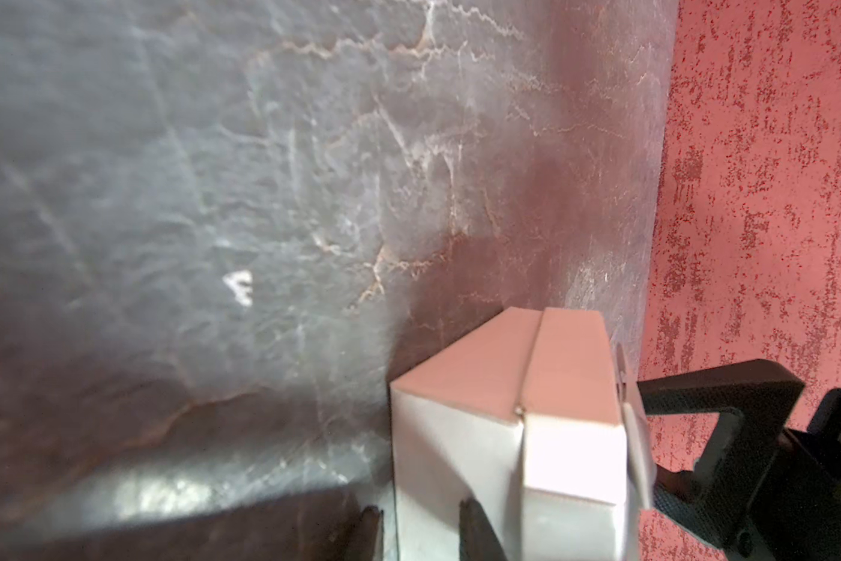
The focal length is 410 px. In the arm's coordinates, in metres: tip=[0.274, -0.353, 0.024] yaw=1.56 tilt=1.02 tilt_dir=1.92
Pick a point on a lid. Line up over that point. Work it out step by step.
Lid: at (573, 385)
Spot straight below the gripper: (422, 524)
Error right in the picture ~ 0.022 m
Error up in the picture ~ 0.030 m
Picture right, in the arm's axes = (cos(yaw), sin(yaw)) = (cos(1.56), sin(1.56)) = (0.011, 1.000)
Picture up, in the arm's axes = (-sin(yaw), cos(yaw)) = (-1.000, 0.011)
Move = error right * picture right + error up * picture up = 0.022 * (0.011, 1.000) + 0.030 * (-1.000, 0.011) = (-0.030, 0.022) m
New position = tip + move = (0.274, -0.353) + (-0.030, 0.022) = (0.244, -0.331) m
Distance to move = sqrt((-0.030)**2 + 0.022**2) = 0.037 m
Lined up before moving (within 0.02 m)? 0.037 >= 0.02, so no
